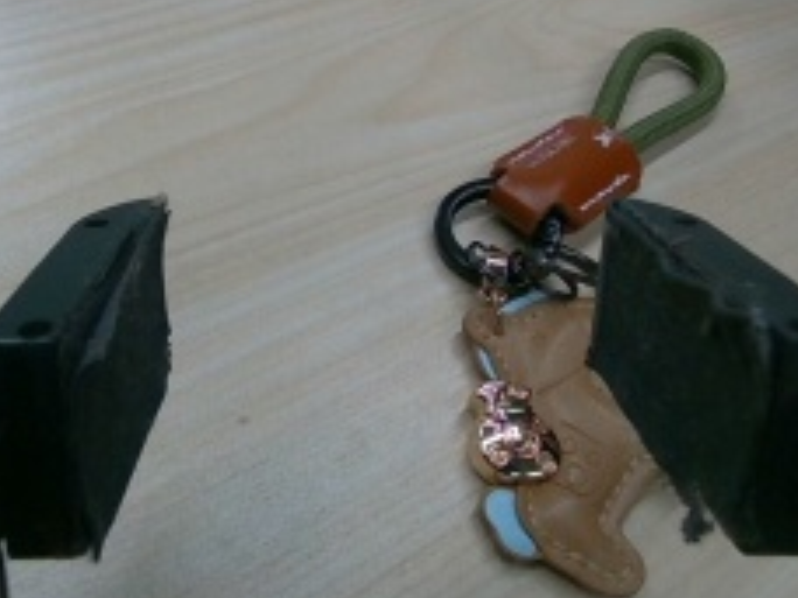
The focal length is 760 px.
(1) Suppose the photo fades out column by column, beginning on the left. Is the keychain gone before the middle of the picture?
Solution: no
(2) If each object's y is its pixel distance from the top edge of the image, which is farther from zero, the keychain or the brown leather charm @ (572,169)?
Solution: the keychain
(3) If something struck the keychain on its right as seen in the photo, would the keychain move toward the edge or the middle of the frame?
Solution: the middle
